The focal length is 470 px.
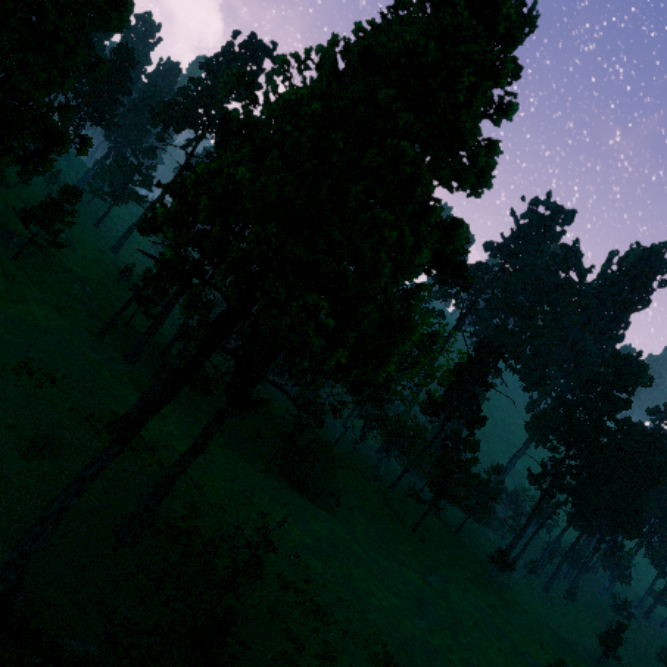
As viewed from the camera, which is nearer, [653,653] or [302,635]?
[302,635]

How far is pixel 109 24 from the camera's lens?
62.2 feet

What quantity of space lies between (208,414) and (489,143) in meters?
43.2

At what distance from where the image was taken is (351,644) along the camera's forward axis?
31334mm

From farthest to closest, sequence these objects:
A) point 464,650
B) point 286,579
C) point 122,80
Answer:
point 122,80 > point 464,650 > point 286,579

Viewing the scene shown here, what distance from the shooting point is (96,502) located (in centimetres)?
2711

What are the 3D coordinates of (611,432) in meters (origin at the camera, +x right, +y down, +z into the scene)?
(39.68, 13.93, 66.02)

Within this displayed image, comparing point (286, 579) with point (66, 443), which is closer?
point (66, 443)

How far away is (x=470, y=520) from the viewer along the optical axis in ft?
257

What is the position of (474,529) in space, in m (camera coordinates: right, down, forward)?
(22.28, 30.47, 74.17)

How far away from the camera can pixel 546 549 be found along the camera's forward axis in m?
78.7

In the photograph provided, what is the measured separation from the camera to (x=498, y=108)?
16320 mm

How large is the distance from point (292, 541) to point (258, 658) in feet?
45.4

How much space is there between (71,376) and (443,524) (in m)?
52.4

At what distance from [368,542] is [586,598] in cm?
5386

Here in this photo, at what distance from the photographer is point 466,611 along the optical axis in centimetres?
5003

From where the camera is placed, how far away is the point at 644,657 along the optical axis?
73.8 m

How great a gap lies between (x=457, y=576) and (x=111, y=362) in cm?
4654

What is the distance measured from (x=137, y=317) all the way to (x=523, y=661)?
5904 cm

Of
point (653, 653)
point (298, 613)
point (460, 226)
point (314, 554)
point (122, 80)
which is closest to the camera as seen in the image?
point (460, 226)

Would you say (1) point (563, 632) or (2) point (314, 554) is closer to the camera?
(2) point (314, 554)

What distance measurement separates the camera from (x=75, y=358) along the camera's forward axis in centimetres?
3889

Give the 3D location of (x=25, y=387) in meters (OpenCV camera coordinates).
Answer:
(-19.45, 3.39, 30.93)
